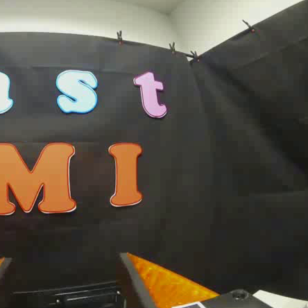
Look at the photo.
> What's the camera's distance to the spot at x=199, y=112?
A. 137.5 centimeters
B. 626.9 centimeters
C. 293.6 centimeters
A
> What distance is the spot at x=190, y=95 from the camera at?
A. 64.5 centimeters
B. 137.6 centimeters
B
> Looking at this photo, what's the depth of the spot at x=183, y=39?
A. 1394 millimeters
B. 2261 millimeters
B
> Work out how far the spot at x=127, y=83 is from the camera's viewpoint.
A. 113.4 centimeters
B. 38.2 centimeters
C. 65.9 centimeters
A
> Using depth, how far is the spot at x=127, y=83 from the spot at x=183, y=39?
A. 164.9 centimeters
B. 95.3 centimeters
A
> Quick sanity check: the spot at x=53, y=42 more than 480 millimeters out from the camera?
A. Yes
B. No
A
